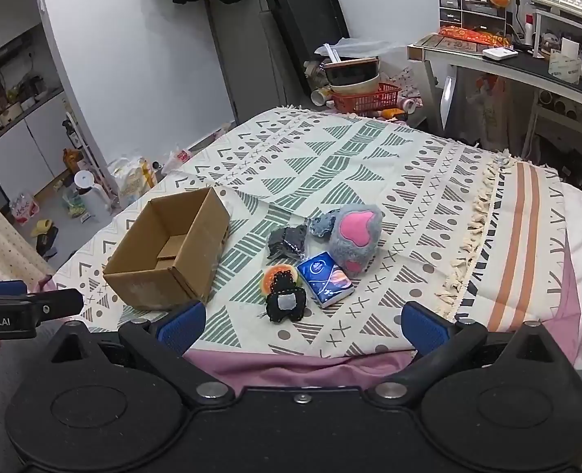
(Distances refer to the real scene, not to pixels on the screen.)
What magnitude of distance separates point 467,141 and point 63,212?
95.05 inches

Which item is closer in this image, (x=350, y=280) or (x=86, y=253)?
(x=350, y=280)

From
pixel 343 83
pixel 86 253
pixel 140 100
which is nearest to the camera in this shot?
pixel 86 253

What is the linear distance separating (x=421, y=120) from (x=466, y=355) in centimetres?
92.3

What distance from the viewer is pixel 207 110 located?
1754 mm

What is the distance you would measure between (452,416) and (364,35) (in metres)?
1.33

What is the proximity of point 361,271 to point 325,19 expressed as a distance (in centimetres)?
102.3

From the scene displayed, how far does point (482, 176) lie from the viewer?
20.90 inches

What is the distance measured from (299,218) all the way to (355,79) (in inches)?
19.28

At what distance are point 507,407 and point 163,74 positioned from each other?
6.037 feet

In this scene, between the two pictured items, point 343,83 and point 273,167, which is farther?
point 343,83

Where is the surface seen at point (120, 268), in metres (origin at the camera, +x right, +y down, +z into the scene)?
(-0.289, 0.056, 0.457)

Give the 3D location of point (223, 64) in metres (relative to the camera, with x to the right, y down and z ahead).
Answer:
(-0.438, -1.079, 1.675)

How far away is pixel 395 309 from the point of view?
0.38m

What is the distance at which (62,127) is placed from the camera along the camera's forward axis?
1.93m

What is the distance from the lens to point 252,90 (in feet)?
5.56

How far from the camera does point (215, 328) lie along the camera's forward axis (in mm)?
409

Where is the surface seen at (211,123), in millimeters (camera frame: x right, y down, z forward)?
(-516, -724, 1818)

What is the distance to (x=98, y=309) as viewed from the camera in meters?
0.50

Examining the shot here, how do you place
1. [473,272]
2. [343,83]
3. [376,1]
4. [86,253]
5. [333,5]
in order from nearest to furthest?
[473,272] → [86,253] → [343,83] → [376,1] → [333,5]

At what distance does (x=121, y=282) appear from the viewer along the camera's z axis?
0.41 metres

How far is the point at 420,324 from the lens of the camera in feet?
0.35

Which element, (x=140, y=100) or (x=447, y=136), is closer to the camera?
(x=447, y=136)
